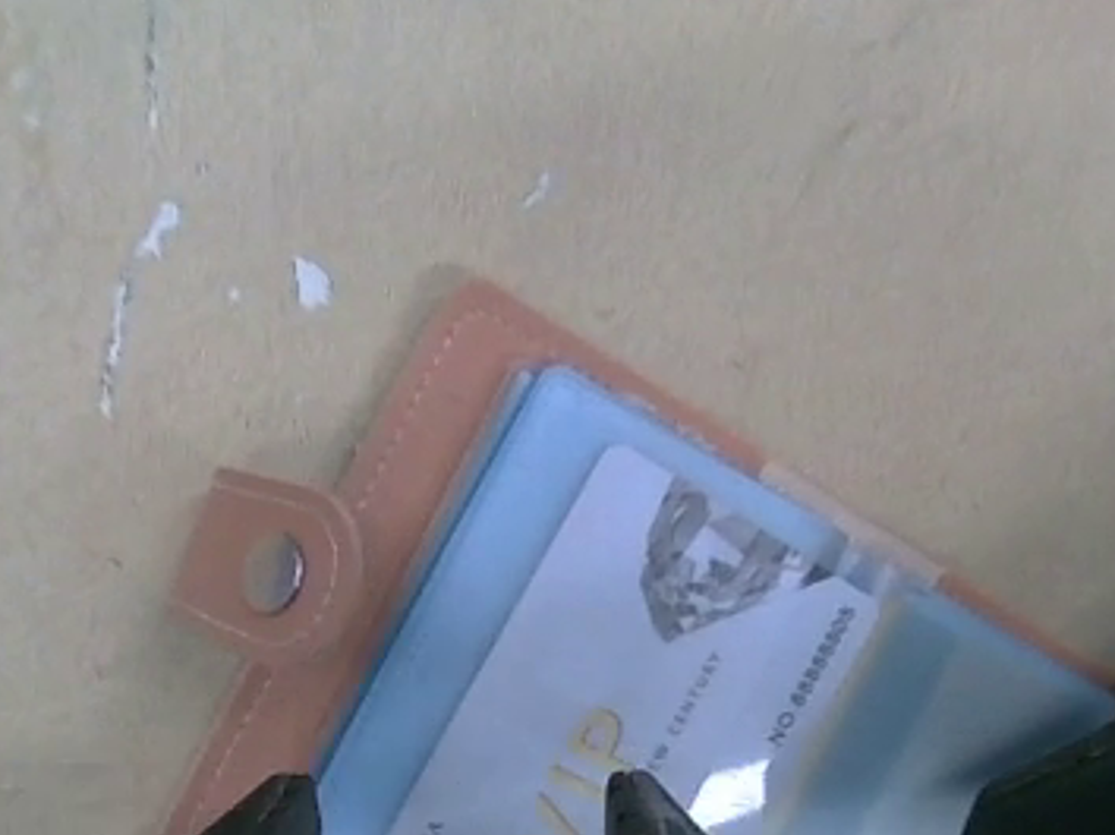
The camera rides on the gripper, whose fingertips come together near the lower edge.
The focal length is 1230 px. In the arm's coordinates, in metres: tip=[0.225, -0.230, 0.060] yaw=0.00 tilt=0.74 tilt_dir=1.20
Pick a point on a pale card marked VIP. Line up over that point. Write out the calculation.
Pale card marked VIP: at (606, 726)
Spot straight below the gripper: (394, 729)
Offset right in the picture ≈ 0.033 m
Offset up in the picture ≈ -0.001 m
Picture right, in the arm's axes = (cos(yaw), sin(yaw)) = (cos(0.00), sin(0.00)) = (1.000, 0.000)
Picture up, in the arm's axes = (-sin(yaw), cos(yaw)) = (0.000, 1.000)
Move = offset right * picture right + offset up * picture up = 0.033 * (1.000, 0.000) + (-0.001) * (0.000, 1.000) = (0.033, -0.001) m
Goal = tip + move = (0.225, -0.230) + (0.033, -0.001) = (0.258, -0.231) m
Distance to move = sqrt(0.033^2 + (-0.001)^2) = 0.033 m
Lined up before moving (within 0.02 m)? 0.033 >= 0.02, so no
